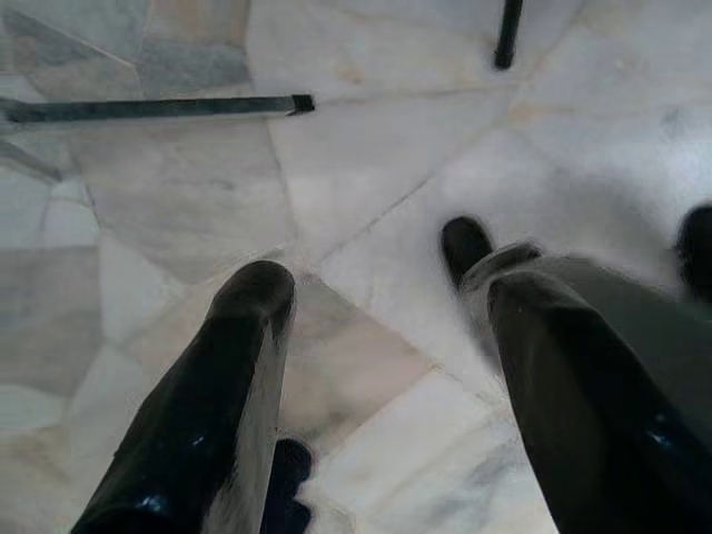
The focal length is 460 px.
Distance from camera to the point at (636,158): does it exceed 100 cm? no
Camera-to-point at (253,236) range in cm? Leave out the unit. 66.0
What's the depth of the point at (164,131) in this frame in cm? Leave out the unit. 65.2
